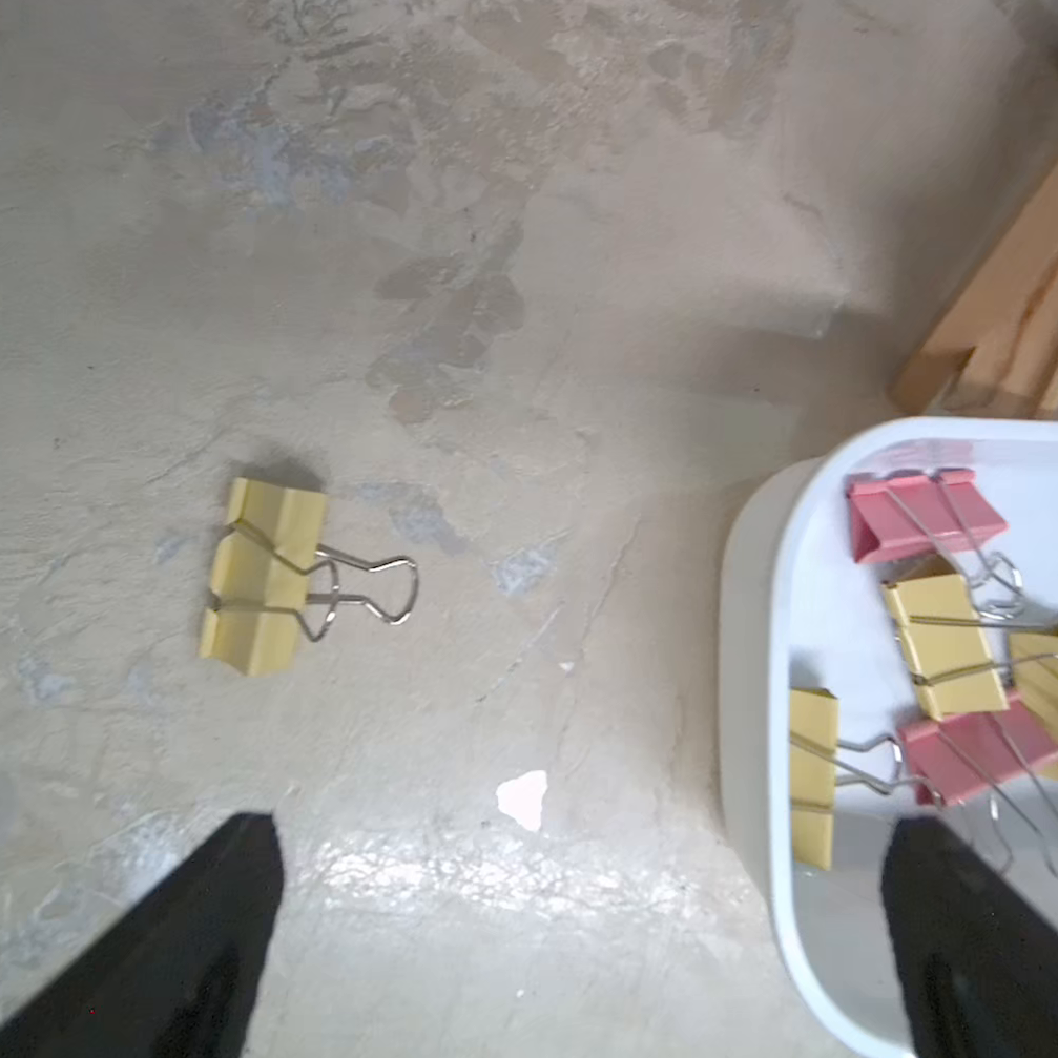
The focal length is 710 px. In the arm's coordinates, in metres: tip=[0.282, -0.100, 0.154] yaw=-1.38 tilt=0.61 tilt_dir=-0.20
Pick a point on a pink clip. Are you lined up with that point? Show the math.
Pink clip: at (942, 500)
Going straight down, the gripper lands at: (484, 654)
Gap right in the image ≈ 0.163 m
Gap up in the image ≈ 0.045 m
Image right, in the arm's axes = (cos(yaw), sin(yaw)) = (cos(-1.38), sin(-1.38)) = (0.190, -0.982)
Image up, in the arm's axes = (-sin(yaw), cos(yaw)) = (0.982, 0.190)
Move = gap right × image right + gap up × image up = 0.163 × (0.190, -0.982) + 0.045 × (0.982, 0.190) = (0.075, -0.152) m
Goal = tip + move = (0.282, -0.100) + (0.075, -0.152) = (0.357, -0.252) m
Distance to move = √(0.075² + (-0.152)²) = 0.169 m
Lined up (within 0.02 m)? 0.169 ≥ 0.02, so no
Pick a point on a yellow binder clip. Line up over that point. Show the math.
Yellow binder clip: at (270, 557)
Going straight down, the gripper lands at: (484, 654)
Gap right in the image ≈ -0.062 m
Gap up in the image ≈ 0.031 m
Image right, in the arm's axes = (cos(yaw), sin(yaw)) = (cos(-1.38), sin(-1.38)) = (0.190, -0.982)
Image up, in the arm's axes = (-sin(yaw), cos(yaw)) = (0.982, 0.190)
Move = gap right × image right + gap up × image up = -0.062 × (0.190, -0.982) + 0.031 × (0.982, 0.190) = (0.019, 0.067) m
Goal = tip + move = (0.282, -0.100) + (0.019, 0.067) = (0.301, -0.033) m
Distance to move = √(0.019² + 0.067²) = 0.070 m
Lined up before moving (within 0.02 m)? 0.070 ≥ 0.02, so no
